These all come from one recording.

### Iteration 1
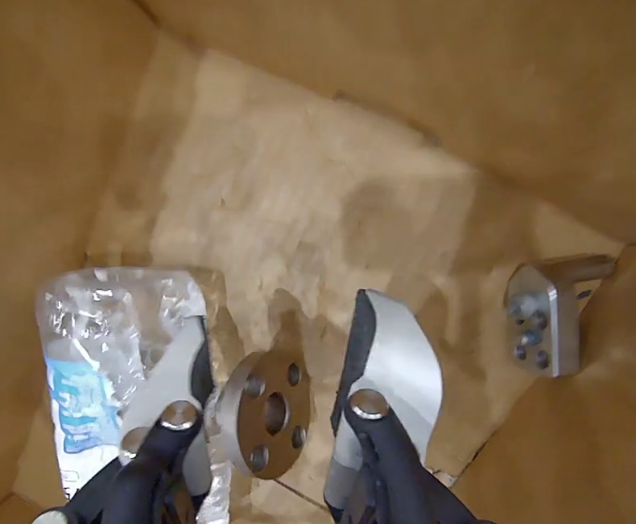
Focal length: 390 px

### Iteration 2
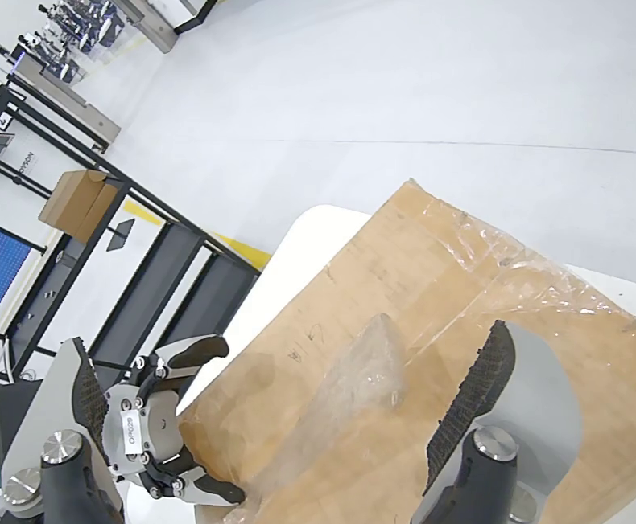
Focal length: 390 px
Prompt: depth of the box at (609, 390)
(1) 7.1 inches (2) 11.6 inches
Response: 1

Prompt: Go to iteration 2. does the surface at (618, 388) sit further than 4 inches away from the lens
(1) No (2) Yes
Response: 2

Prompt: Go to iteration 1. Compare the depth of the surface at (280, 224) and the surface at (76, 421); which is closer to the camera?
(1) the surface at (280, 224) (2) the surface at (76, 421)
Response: 2

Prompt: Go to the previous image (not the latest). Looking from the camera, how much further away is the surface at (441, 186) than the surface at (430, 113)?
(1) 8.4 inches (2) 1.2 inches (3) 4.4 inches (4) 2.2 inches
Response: 2

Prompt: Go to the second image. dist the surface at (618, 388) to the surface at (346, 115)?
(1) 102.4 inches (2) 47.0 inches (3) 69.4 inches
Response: 3

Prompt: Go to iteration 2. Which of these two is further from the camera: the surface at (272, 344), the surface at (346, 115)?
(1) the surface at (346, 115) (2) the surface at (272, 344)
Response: 1

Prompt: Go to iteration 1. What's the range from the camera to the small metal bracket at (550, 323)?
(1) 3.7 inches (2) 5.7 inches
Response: 2

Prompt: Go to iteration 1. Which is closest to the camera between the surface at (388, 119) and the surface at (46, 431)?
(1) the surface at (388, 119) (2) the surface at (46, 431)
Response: 1

